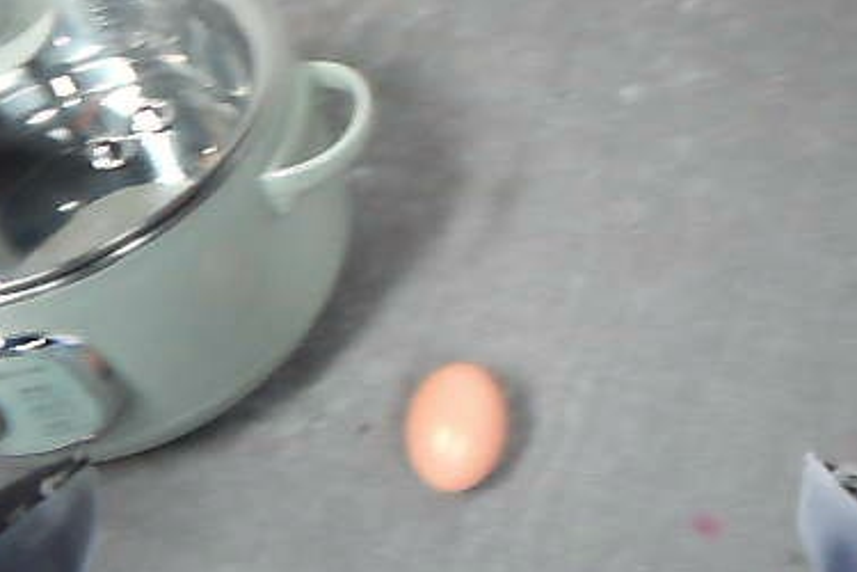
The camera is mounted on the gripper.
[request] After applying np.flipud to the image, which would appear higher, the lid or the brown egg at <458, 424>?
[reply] the brown egg
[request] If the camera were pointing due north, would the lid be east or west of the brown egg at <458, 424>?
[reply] west
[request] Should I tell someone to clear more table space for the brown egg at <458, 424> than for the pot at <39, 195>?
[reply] no
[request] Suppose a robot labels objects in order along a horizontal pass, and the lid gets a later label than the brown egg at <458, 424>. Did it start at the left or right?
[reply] right
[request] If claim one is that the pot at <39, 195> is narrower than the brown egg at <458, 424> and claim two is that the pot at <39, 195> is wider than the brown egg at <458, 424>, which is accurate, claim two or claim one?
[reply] claim two
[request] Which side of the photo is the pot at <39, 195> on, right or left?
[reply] left
